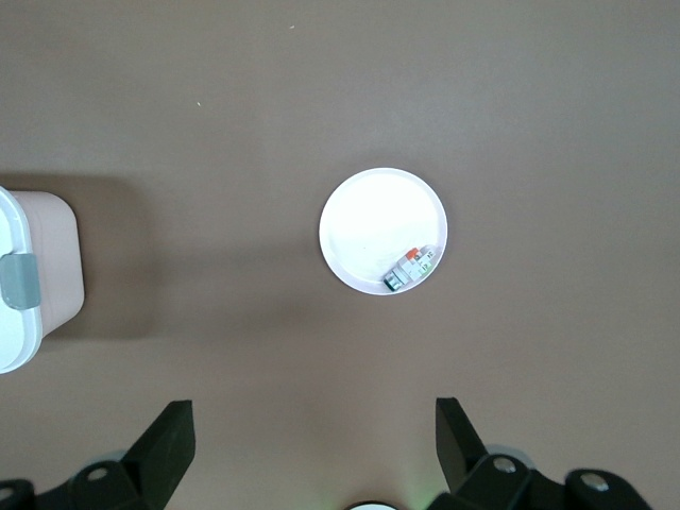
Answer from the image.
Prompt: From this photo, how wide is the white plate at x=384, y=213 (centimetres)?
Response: 18.4

